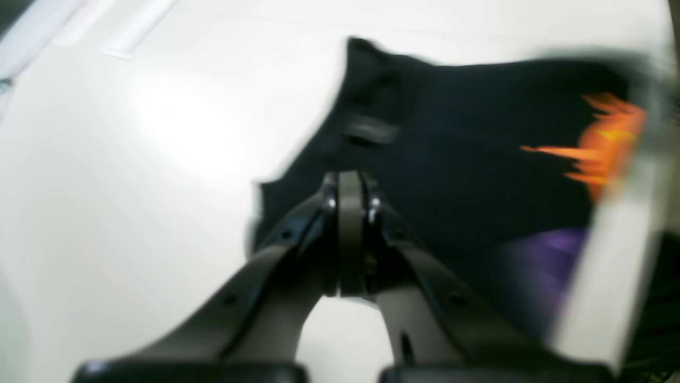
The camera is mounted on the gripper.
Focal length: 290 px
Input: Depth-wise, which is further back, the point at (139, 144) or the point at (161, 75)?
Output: the point at (161, 75)
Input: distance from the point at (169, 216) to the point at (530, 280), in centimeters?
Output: about 30.3 cm
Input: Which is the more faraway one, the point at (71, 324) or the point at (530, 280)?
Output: the point at (71, 324)
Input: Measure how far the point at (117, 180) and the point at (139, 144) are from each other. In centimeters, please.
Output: about 4.9 cm
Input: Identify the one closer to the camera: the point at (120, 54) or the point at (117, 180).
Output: the point at (117, 180)
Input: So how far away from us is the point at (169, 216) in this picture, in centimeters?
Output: about 27.7 cm
